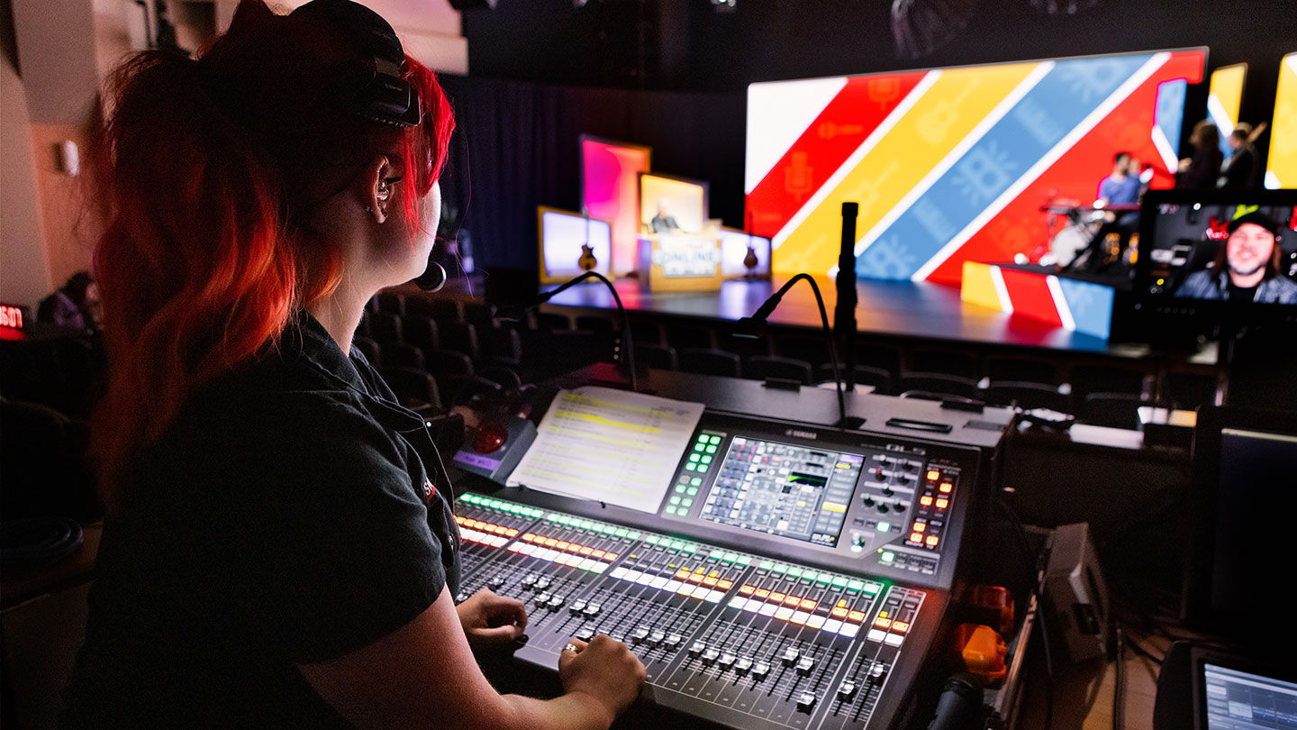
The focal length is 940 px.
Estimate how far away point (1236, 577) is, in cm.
145.2
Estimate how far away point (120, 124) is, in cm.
129.5
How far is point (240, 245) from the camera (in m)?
1.27
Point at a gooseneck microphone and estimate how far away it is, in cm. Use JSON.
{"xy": [759, 330], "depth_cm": 166.2}
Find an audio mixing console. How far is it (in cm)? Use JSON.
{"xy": [748, 573], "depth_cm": 157.3}
